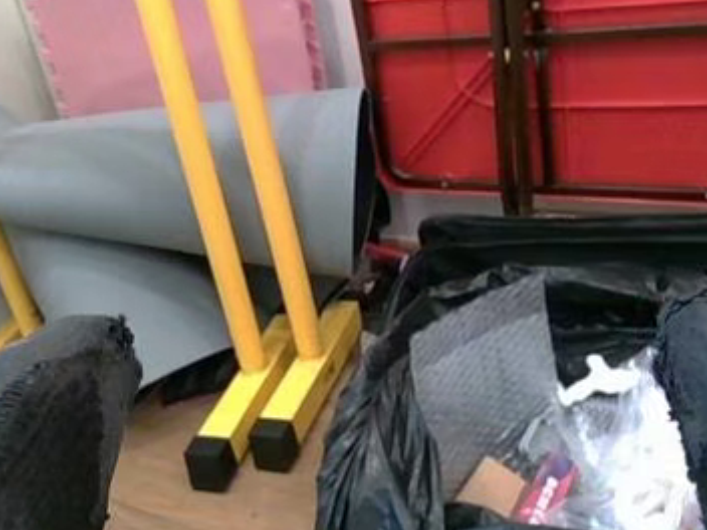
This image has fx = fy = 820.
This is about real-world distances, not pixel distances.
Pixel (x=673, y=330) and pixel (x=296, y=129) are 103 cm apart.
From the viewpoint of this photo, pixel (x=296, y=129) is 110 cm away.
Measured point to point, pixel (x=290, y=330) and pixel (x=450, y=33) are 50 cm apart.
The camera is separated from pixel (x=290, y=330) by 125 cm.
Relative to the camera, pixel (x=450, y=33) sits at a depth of 110 cm.
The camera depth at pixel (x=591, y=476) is 72 cm.
